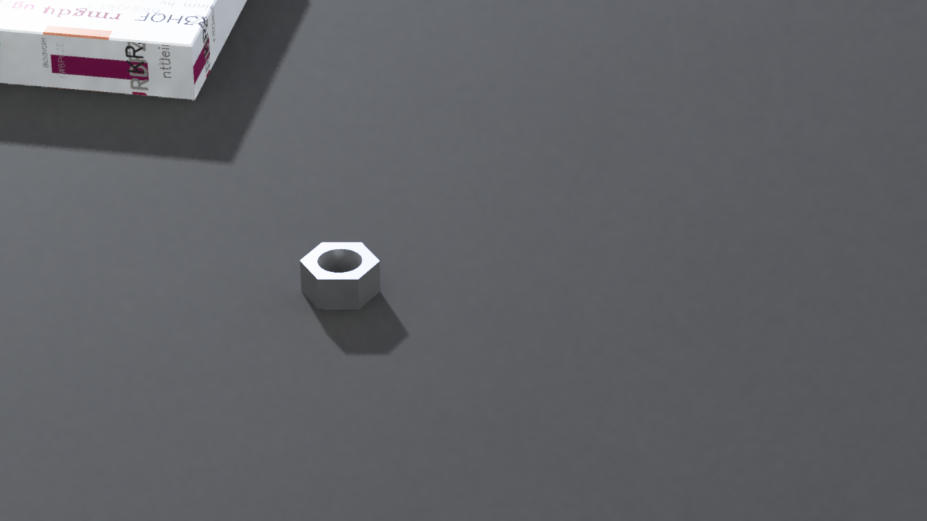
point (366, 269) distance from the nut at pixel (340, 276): 0.01 m
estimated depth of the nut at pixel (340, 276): 1.26 m
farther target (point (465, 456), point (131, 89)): point (131, 89)
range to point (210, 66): 1.42 m
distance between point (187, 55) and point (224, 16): 0.05 m
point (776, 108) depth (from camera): 1.39 m
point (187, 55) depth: 1.39 m
